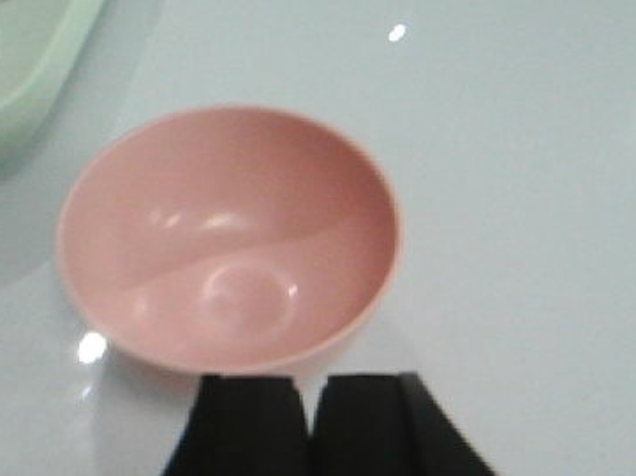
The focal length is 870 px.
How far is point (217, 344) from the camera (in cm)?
36.2
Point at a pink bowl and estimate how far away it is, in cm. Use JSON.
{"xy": [231, 235], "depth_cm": 39.4}
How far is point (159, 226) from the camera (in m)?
0.388
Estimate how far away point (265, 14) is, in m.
0.534
